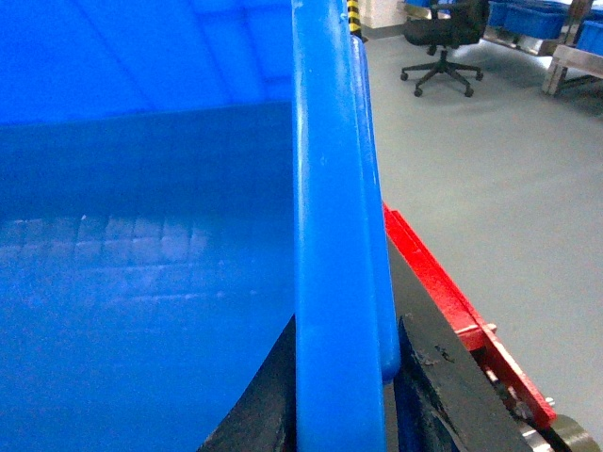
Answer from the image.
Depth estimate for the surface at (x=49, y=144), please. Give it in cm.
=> 28.3 cm.
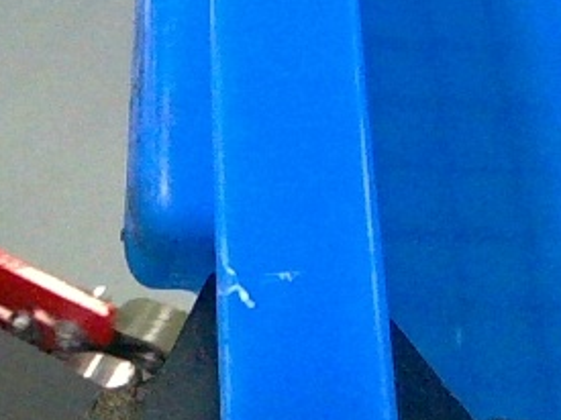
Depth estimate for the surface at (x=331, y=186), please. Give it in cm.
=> 7.5 cm.
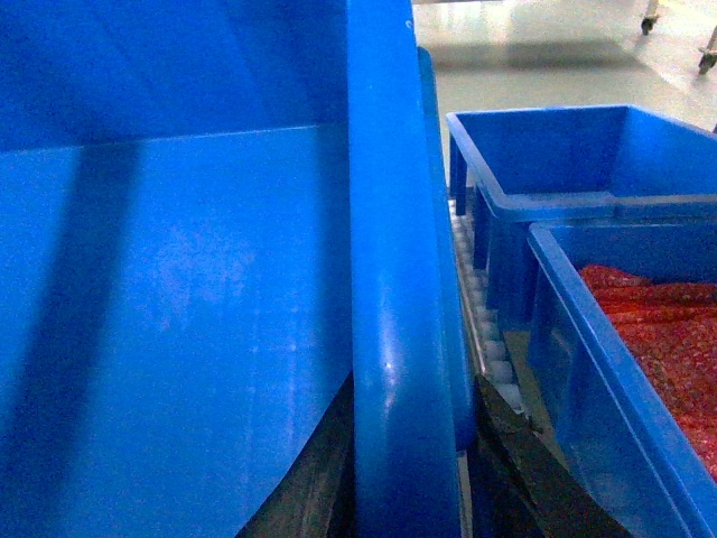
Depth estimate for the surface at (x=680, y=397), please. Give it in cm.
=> 34.1 cm.
